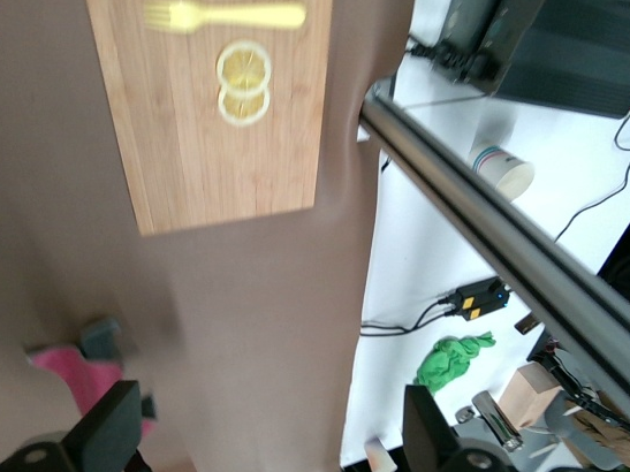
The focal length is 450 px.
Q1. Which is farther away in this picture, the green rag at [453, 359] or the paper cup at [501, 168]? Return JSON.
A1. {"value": "green rag"}

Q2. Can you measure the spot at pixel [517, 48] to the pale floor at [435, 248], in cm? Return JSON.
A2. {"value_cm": 41}

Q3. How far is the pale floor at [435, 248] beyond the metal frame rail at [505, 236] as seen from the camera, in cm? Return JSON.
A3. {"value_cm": 46}

